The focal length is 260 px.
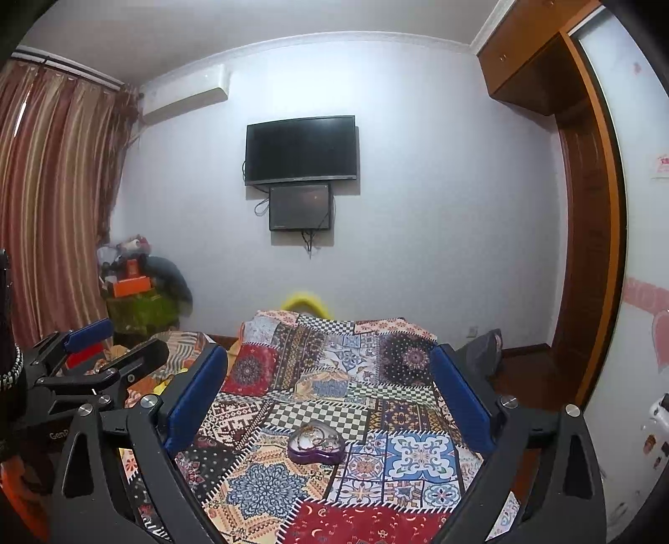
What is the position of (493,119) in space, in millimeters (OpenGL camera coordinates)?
(1221, 1144, -1328)

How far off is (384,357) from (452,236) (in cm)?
106.3

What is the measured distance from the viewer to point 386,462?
1.179ft

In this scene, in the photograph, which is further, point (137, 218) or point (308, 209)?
point (137, 218)

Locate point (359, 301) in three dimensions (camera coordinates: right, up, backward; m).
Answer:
(0.221, -0.164, -1.689)

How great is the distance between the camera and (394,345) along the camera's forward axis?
2.965 feet

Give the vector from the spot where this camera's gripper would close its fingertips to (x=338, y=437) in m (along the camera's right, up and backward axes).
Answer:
(0.021, -0.254, -0.275)

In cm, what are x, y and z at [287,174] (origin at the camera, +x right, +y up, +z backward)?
(-24.1, 63.8, -151.0)

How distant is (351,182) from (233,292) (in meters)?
1.110

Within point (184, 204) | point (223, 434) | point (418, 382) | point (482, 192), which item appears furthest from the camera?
point (184, 204)

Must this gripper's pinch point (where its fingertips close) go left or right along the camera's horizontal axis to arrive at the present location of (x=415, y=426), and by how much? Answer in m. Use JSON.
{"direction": "right", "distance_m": 0.185}

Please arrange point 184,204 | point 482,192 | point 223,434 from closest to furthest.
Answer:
point 223,434, point 482,192, point 184,204

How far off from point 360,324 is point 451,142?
4.431 feet

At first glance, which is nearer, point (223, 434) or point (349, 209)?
point (223, 434)

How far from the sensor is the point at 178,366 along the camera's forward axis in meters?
0.988

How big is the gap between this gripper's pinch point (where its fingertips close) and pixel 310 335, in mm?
856

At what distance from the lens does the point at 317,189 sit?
4.960 ft

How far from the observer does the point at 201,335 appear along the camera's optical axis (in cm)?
117.3

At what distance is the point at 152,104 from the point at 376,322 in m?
2.375

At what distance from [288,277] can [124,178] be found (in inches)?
72.27

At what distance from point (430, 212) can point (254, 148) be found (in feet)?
3.967

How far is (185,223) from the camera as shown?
1.712 m

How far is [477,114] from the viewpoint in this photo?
1.340 m

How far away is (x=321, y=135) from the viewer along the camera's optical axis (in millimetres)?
1447

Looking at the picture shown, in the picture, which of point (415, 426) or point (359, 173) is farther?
point (359, 173)

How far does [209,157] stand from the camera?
1.612m

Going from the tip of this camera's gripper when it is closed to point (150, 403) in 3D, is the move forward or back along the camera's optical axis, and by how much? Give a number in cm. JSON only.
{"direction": "back", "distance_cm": 5.5}
